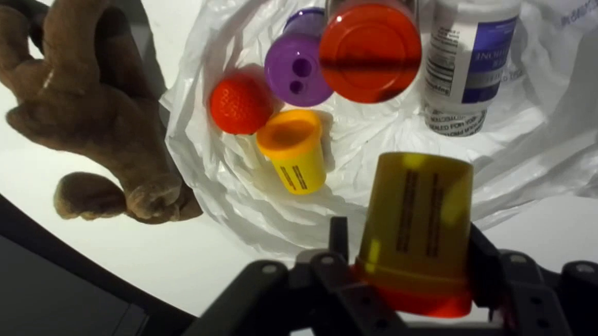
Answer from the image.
How long is the yellow tub, as best you can tell?
(A) 5.9 centimetres
(B) 8.9 centimetres
(C) 3.9 centimetres
(D) 2.6 centimetres
=> (A)
The yellow tub — how wide is it in reality?
(A) 7.0 centimetres
(B) 4.0 centimetres
=> (B)
Say how far the blue-white bottle at <471, 62> is from the yellow tub at <417, 206>.
(A) 24.5 centimetres
(B) 12.0 centimetres
(C) 17.2 centimetres
=> (B)
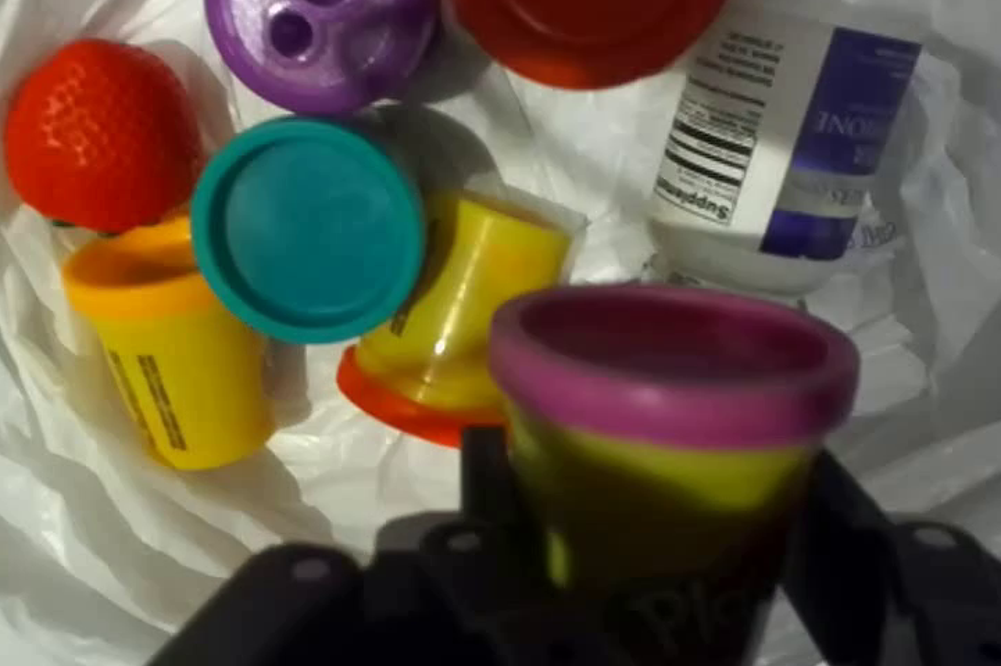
Say how far the orange-lidded yellow tub at <189, 364> is from the white bottle at <772, 143>.
(A) 30.7 centimetres
(B) 6.7 centimetres
(C) 3.1 centimetres
(D) 14.3 centimetres
=> (D)
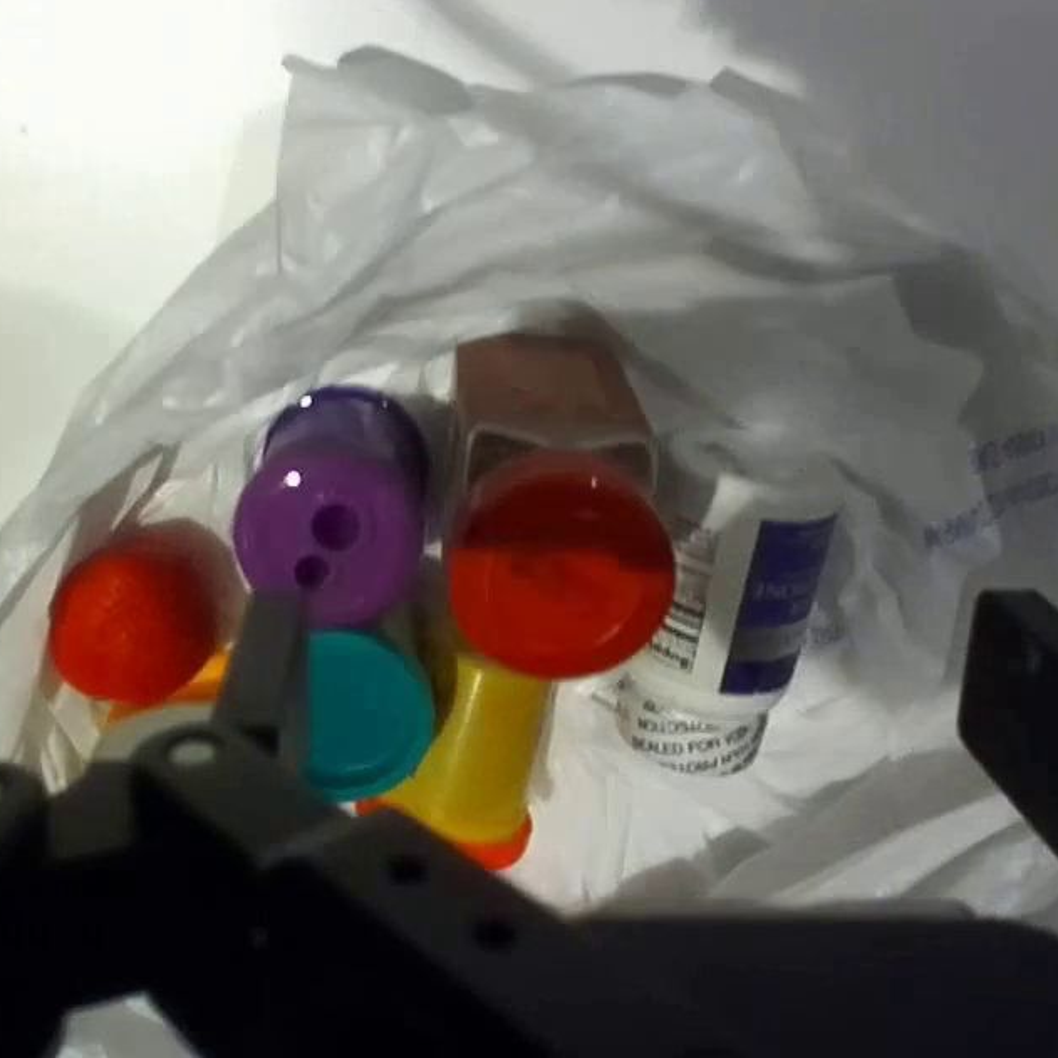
Say how far the red ball at <136, 619> is from the white bottle at <736, 596>.
(A) 7.8 centimetres
(B) 15.1 centimetres
=> (B)
